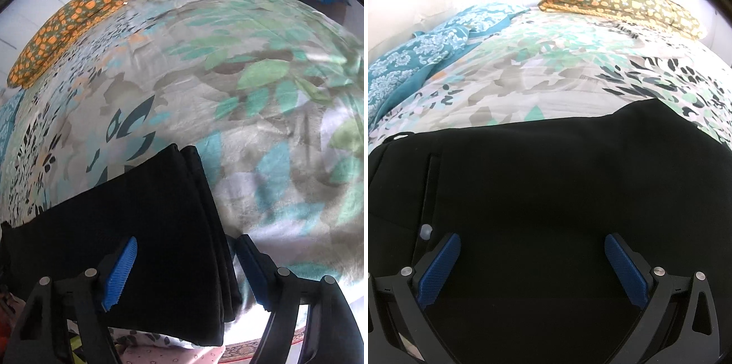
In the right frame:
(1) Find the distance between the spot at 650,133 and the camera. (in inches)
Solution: approx. 4.9in
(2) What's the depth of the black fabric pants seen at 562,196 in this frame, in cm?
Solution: approx. 10.9cm
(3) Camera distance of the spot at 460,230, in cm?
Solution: approx. 10.0cm
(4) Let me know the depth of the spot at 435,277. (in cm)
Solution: approx. 6.2cm
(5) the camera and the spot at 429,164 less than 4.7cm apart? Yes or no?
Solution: no
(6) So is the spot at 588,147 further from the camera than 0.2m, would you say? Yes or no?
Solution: no
